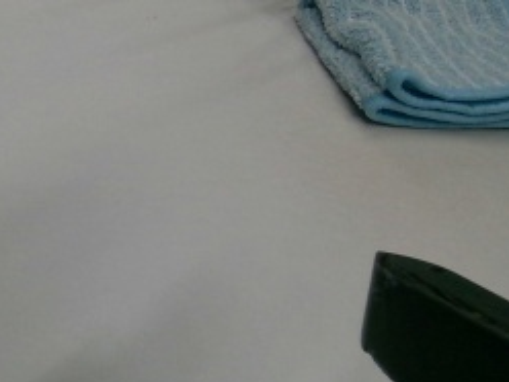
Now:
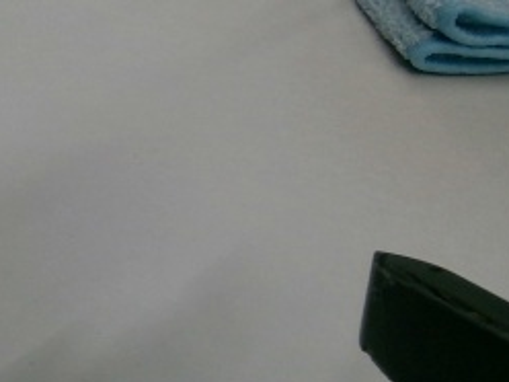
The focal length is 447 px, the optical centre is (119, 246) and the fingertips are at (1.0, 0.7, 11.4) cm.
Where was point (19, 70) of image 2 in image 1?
[8, 106]
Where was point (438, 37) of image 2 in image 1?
[387, 95]
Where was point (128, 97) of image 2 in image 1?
[110, 135]
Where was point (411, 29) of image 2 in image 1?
[366, 83]
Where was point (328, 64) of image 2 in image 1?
[293, 111]
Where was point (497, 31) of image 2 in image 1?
[435, 99]
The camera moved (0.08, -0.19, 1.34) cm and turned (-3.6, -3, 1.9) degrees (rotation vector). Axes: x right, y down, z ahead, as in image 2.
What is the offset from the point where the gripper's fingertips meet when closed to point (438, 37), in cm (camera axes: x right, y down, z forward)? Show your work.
Same point in image 1: (387, 95)
Lens distortion: small
Corrected for the turn = (387, 95) rotated by (3.6, 3, -1.9) degrees = (421, 47)
Parallax in x = 421 - 438 = -17 px
Pixels from centre = 421 - 119 = 302 px
Depth = (focal length × move right - pixels from centre × move ahead) / parallax = (447 × 0.08 - 302 × 1.34) / (-17) = (35.76 - 404.68) / (-17) = -368.92 / (-17) = 21.7 cm
Right of the camera ≈ 15.6 cm
Down from the camera ≈ -10.3 cm
Offset = (right, down, depth) - fingertips = (15.6, -10.3, 21.7) - (1.0, 0.7, 11.4) = (14.6, -11.0, 10.3) cm
Would the fingertips close on that exact spot? no
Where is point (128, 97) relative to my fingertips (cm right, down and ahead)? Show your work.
Same point in image 1: (110, 135)
Lens distortion: small
Corrected for the turn = (110, 135) rotated by (3.6, 3, -1.9) degrees = (129, 105)
Parallax in y = 105 - 97 = 8 px, too small to triangulate
Depth ≈ 20.1 cm
Right of the camera = (x - centre x) × depth / focal length = (128 - 119) × 20.1 / 447 = 0.4 cm
Down from the camera = (y - centre y) × depth / focal length = (97 - 246) × 20.1 / 447 = -6.7 cm
Offset = (right, down, depth) - fingertips = (0.4, -6.7, 20.1) - (1.0, 0.7, 11.4) = (-0.6, -7.4, 8.7) cm
Would the fingertips close on that exact spot? no
